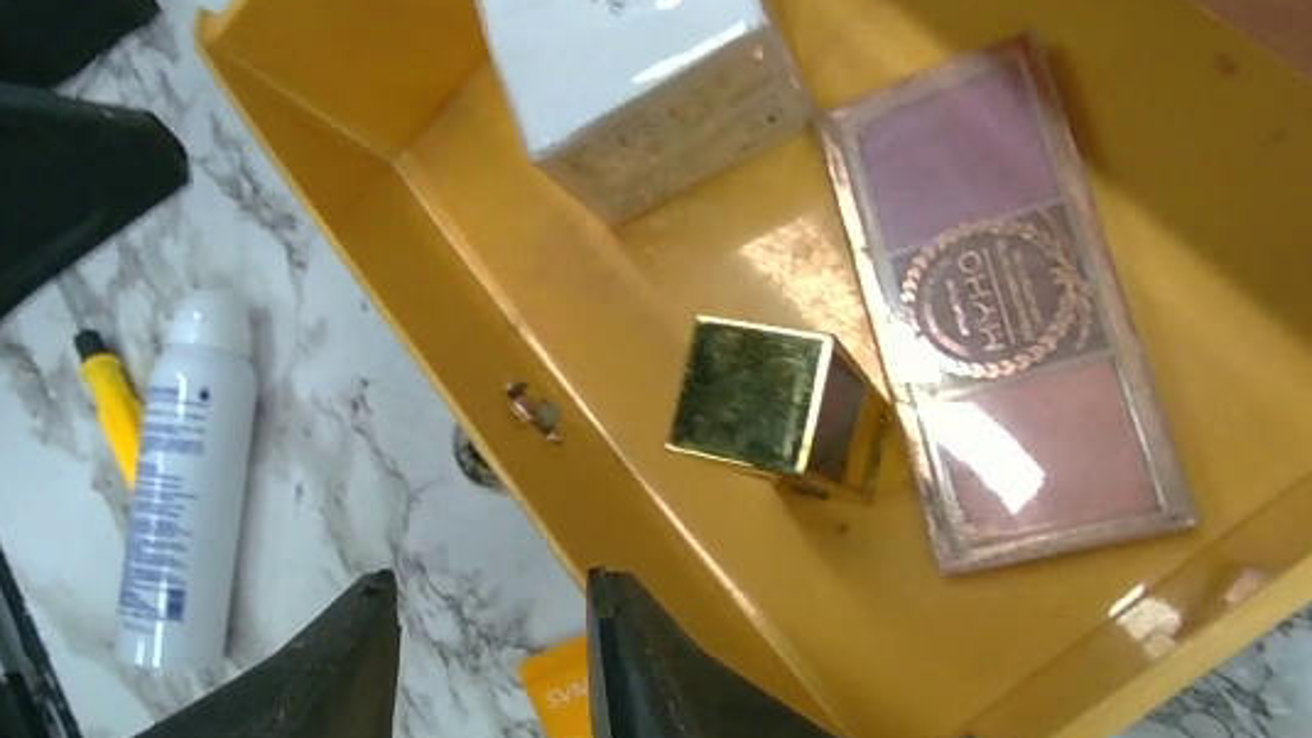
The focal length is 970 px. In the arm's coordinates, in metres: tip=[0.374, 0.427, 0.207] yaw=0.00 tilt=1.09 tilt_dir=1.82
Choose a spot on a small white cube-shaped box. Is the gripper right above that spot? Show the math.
Small white cube-shaped box: at (643, 67)
Going straight down, the gripper lands at: (672, 604)
Offset right in the picture: about 0.015 m, ignoring height (the point only appears left of the landing spot because of the viewpoint)
Offset up in the picture: about 0.104 m
Picture right, in the arm's axes = (cos(yaw), sin(yaw)) = (cos(0.00), sin(0.00)) = (1.000, 0.000)
Picture up, in the arm's axes = (-sin(yaw), cos(yaw)) = (0.000, 1.000)
Move = offset right * picture right + offset up * picture up = 0.015 * (1.000, 0.000) + 0.104 * (0.000, 1.000) = (0.015, 0.104) m
New position = tip + move = (0.374, 0.427) + (0.015, 0.104) = (0.389, 0.531) m
Distance to move = sqrt(0.015^2 + 0.104^2) = 0.105 m
Lined up (within 0.02 m)? 0.105 >= 0.02, so no
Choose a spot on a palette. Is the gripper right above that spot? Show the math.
Palette: at (1043, 454)
Going straight down, the gripper lands at: (672, 604)
Offset right in the picture: about 0.080 m
Offset up in the picture: about 0.027 m
Picture right, in the arm's axes = (cos(yaw), sin(yaw)) = (cos(0.00), sin(0.00)) = (1.000, 0.000)
Picture up, in the arm's axes = (-sin(yaw), cos(yaw)) = (0.000, 1.000)
Move = offset right * picture right + offset up * picture up = 0.080 * (1.000, 0.000) + 0.027 * (0.000, 1.000) = (0.080, 0.027) m
New position = tip + move = (0.374, 0.427) + (0.080, 0.027) = (0.454, 0.454) m
Distance to move = sqrt(0.080^2 + 0.027^2) = 0.084 m
Lined up (within 0.02 m)? 0.084 >= 0.02, so no
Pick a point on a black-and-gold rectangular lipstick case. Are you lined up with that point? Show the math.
Black-and-gold rectangular lipstick case: at (781, 405)
Going straight down, the gripper lands at: (672, 604)
Offset right in the picture: about 0.041 m
Offset up in the picture: about 0.029 m
Picture right, in the arm's axes = (cos(yaw), sin(yaw)) = (cos(0.00), sin(0.00)) = (1.000, 0.000)
Picture up, in the arm's axes = (-sin(yaw), cos(yaw)) = (0.000, 1.000)
Move = offset right * picture right + offset up * picture up = 0.041 * (1.000, 0.000) + 0.029 * (0.000, 1.000) = (0.041, 0.029) m
New position = tip + move = (0.374, 0.427) + (0.041, 0.029) = (0.415, 0.456) m
Distance to move = sqrt(0.041^2 + 0.029^2) = 0.050 m
Lined up (within 0.02 m)? 0.050 >= 0.02, so no
